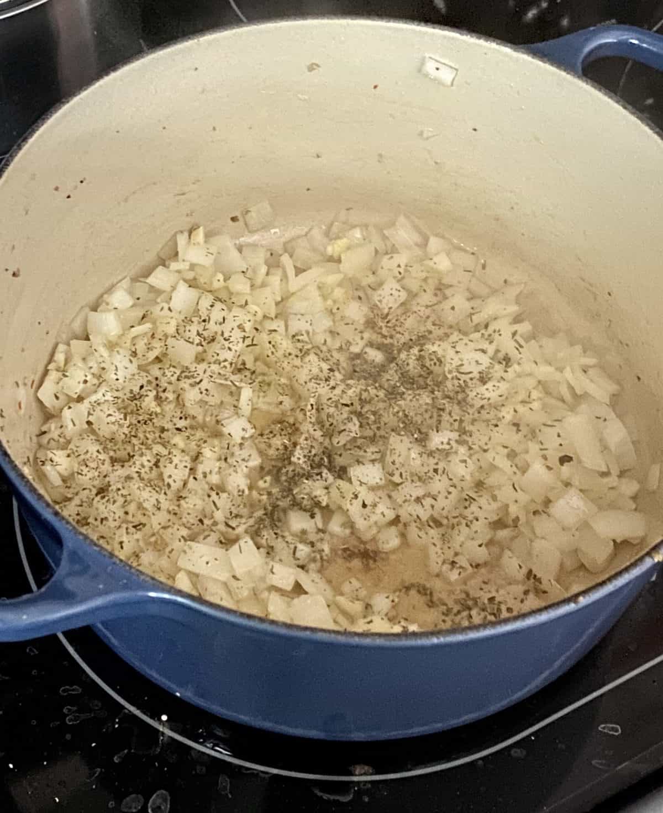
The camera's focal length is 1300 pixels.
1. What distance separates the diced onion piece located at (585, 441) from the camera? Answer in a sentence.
From where the picture was taken, the diced onion piece located at (585, 441) is about 41.2cm away.
